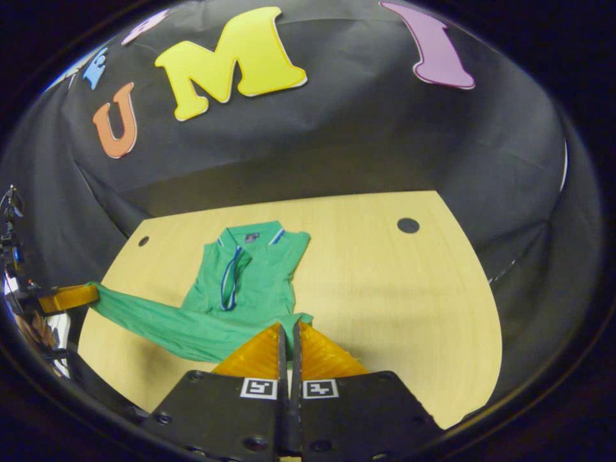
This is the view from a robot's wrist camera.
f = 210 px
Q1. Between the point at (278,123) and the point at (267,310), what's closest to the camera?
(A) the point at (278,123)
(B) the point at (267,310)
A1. B

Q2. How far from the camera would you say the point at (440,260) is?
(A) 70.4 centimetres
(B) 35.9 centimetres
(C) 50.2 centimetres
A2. B

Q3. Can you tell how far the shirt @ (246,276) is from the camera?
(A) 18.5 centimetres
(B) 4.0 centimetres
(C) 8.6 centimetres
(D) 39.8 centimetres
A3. D

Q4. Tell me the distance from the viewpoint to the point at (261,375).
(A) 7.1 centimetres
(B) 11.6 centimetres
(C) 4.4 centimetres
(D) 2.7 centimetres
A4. A

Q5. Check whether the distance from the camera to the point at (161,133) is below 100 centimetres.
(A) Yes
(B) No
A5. A

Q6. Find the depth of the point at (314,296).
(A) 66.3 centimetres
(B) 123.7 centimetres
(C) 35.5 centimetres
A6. C

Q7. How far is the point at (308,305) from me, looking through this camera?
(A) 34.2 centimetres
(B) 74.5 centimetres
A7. A

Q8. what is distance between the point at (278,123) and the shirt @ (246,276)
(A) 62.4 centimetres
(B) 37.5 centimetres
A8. B

